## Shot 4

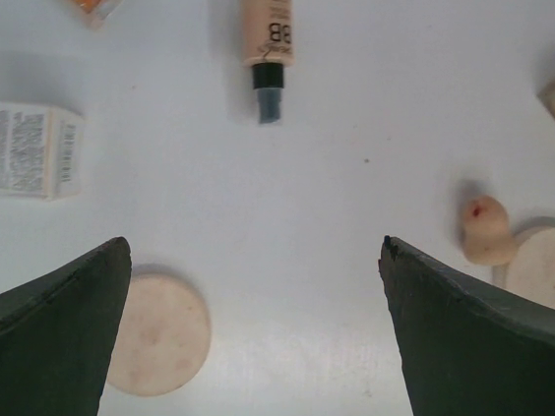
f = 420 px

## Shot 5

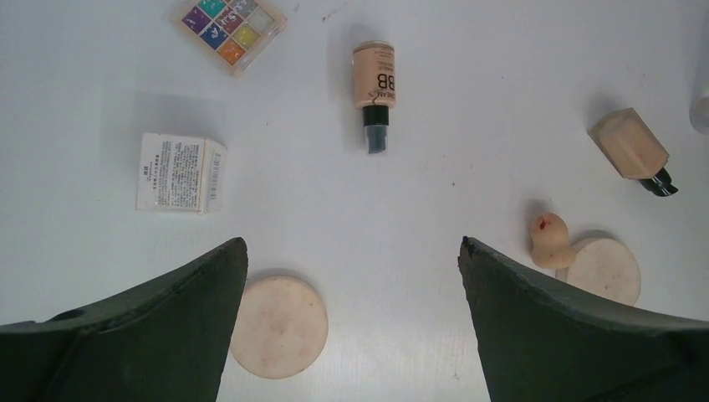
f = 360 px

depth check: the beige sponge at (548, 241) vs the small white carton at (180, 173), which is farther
The beige sponge
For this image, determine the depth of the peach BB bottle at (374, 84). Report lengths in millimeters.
302 mm
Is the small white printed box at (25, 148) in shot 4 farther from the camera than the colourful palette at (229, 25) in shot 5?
No
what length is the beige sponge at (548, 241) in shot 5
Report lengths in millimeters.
53 mm
